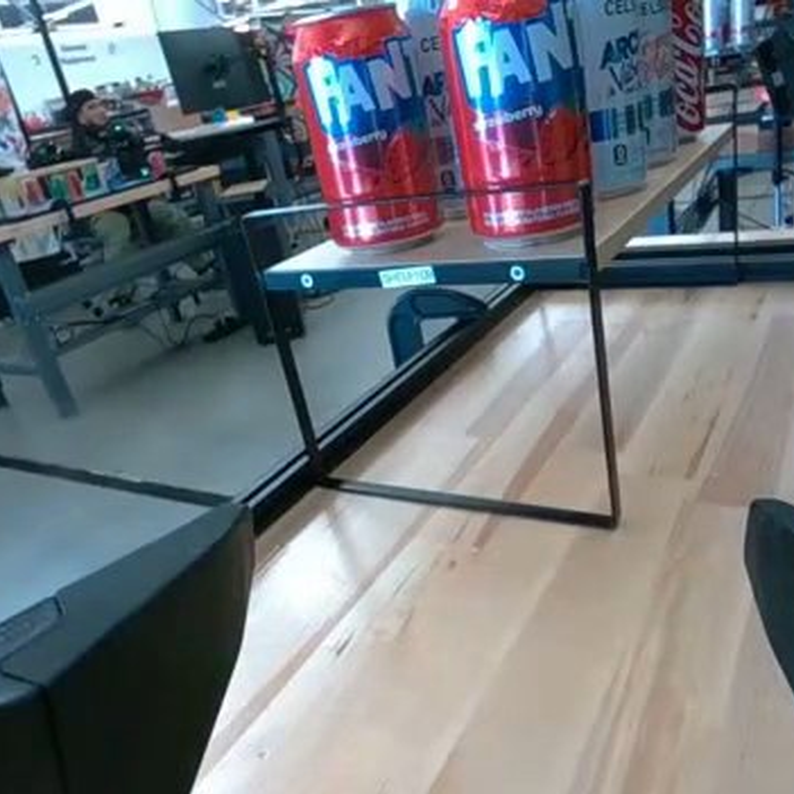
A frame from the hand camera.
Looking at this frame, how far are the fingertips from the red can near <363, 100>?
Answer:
31.9 cm.
